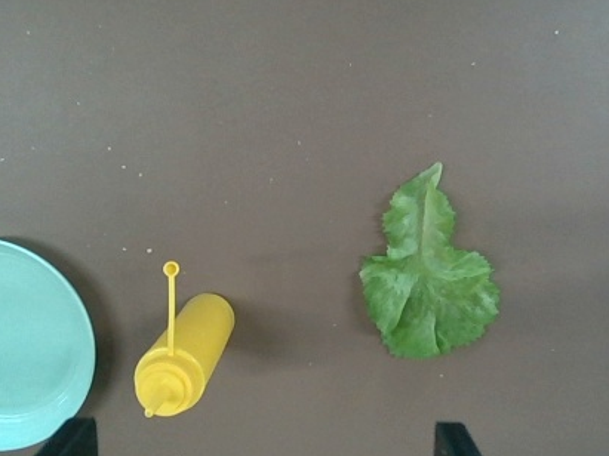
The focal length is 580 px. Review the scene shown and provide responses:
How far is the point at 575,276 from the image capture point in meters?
0.504

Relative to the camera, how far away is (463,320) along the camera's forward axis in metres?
0.506

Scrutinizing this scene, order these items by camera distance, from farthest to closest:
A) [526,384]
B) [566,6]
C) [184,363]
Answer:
[526,384], [566,6], [184,363]

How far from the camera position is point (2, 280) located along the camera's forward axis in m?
0.513

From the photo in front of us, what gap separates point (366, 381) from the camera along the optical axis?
52.6cm

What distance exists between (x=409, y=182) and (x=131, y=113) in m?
0.248

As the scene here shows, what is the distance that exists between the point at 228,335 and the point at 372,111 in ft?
0.749

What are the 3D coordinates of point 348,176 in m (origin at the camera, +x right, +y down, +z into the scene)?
(0.039, -0.044, 0.498)

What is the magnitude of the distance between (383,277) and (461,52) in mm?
202

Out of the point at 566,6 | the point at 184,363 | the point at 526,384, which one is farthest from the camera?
the point at 526,384

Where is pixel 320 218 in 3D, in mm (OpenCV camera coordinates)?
(14, -8, 504)

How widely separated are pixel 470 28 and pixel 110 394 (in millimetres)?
459

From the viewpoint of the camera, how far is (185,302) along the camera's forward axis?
520mm

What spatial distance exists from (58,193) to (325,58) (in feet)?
0.859

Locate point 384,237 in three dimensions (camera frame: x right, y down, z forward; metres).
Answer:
(0.070, 0.009, 0.505)

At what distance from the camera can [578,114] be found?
48.3 centimetres

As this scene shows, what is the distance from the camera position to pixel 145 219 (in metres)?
0.509

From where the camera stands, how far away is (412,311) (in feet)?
1.650

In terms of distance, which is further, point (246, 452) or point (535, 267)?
point (246, 452)

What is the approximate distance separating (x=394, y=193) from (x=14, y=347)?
37.3cm

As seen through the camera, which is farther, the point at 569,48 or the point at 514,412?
the point at 514,412

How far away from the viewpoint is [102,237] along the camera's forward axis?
0.513 meters

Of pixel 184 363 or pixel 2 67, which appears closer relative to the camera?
pixel 184 363
